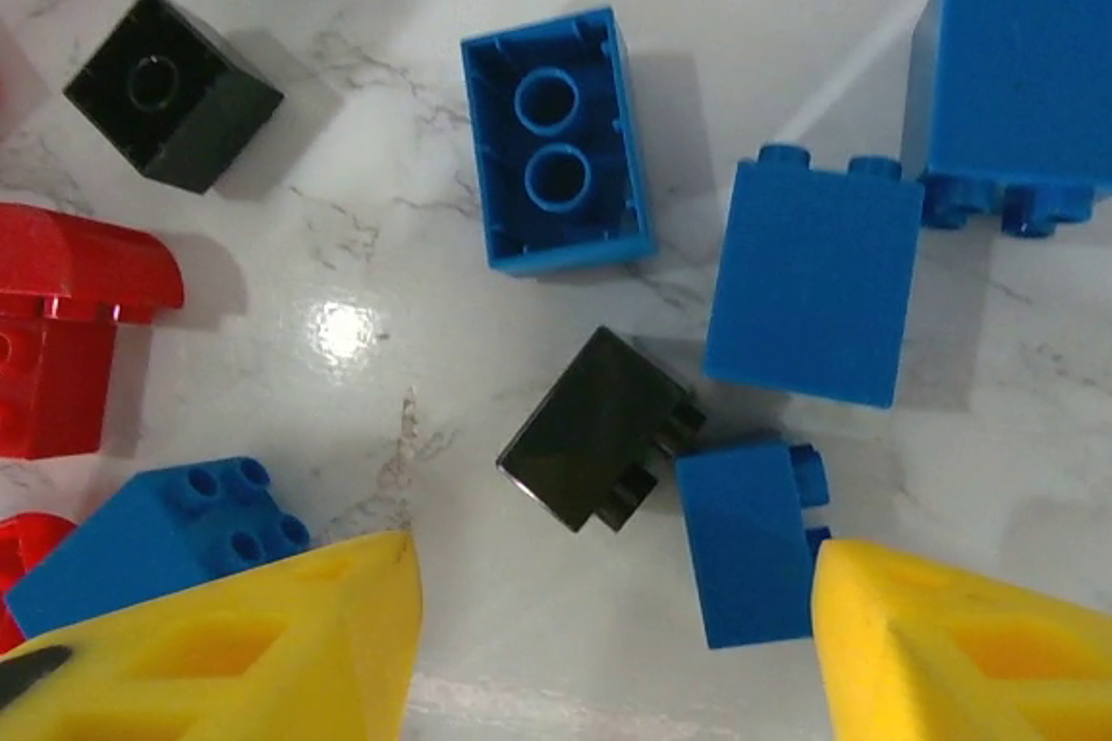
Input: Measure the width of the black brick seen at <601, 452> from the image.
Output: 3 centimetres wide.
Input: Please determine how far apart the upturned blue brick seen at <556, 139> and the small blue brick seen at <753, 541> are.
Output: roughly 8 centimetres
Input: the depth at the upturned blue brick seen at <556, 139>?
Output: That's 15 centimetres.
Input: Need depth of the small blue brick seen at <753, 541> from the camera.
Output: It's roughly 13 centimetres from the lens.
